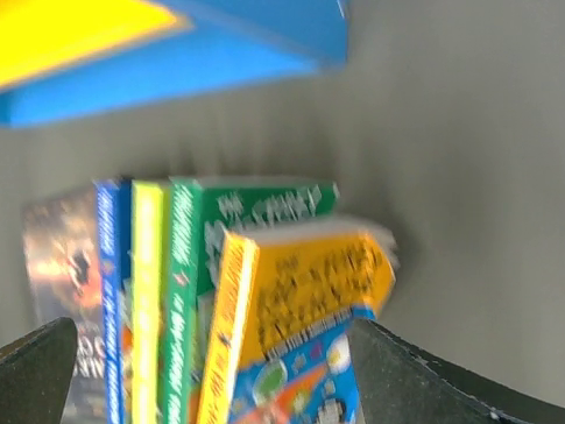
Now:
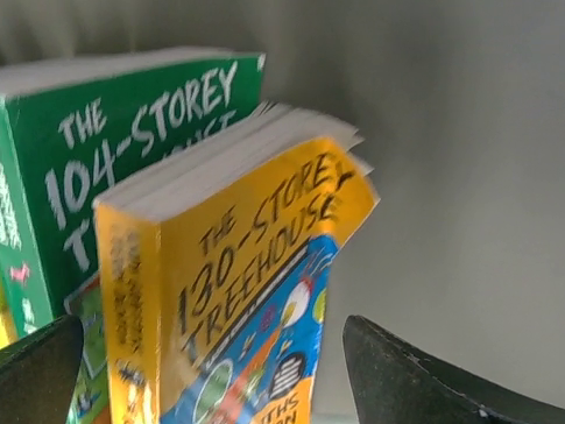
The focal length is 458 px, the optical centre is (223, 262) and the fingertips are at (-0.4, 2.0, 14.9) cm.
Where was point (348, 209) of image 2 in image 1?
[379, 288]
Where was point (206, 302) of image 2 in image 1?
[275, 306]
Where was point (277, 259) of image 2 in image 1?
[327, 307]
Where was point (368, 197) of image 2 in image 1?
[389, 278]
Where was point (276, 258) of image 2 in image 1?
[326, 305]
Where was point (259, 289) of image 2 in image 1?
[310, 321]
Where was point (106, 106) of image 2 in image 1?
[241, 197]
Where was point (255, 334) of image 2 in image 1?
[304, 357]
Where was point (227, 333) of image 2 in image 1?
[284, 339]
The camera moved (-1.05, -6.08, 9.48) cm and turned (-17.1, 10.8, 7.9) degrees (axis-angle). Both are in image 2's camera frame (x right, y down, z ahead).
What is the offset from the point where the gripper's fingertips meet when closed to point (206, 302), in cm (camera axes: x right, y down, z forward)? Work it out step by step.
Match in image 1: (275, 306)
Lens distortion: small
Corrected for the turn = (275, 306) rotated by (17.1, -10.8, -7.9) degrees = (184, 166)
Disparity in y = 166 - 302 = -136 px
Pixels from centre = 166 - 262 = -96 px
Depth = (focal length × move down - pixels from centre × move ahead) / disparity = (458 × (-6.08) - (-96) × 9.48) / (-136) = (-2784.64 - (-910.08)) / (-136) = -1874.56 / (-136) = 13.8 cm
Right of the camera = (x - centre x) × depth / focal length = (206 - 223) × 13.8 / 458 = -0.5 cm
Down from the camera = (y - centre y) × depth / focal length = (302 - 262) × 13.8 / 458 = 1.2 cm
From the fingertips = (right, down, depth) - fingertips = (-0.5, 1.2, 13.8) - (-0.4, 2.0, 14.9) = (-0.1, -0.8, -1.1) cm
If I closed now, would that point be between the fingertips? maybe
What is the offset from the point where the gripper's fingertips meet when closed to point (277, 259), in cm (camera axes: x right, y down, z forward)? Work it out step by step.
Match in image 1: (327, 307)
Lens distortion: small
Corrected for the turn = (327, 307) rotated by (17.1, -10.8, -7.9) degrees = (235, 161)
Disparity in y = 161 - 259 = -98 px
Pixels from centre = 161 - 262 = -101 px
Depth = (focal length × move down - pixels from centre × move ahead) / disparity = (458 × (-6.08) - (-101) × 9.48) / (-98) = (-2784.64 - (-957.48)) / (-98) = -1827.16 / (-98) = 18.6 cm
Right of the camera = (x - centre x) × depth / focal length = (277 - 223) × 18.6 / 458 = 2.2 cm
Down from the camera = (y - centre y) × depth / focal length = (259 - 262) × 18.6 / 458 = -0.1 cm
From the fingertips = (right, down, depth) - fingertips = (2.2, -0.1, 18.6) - (-0.4, 2.0, 14.9) = (2.6, -2.1, 3.7) cm
If I closed now, would that point be between the fingertips? no
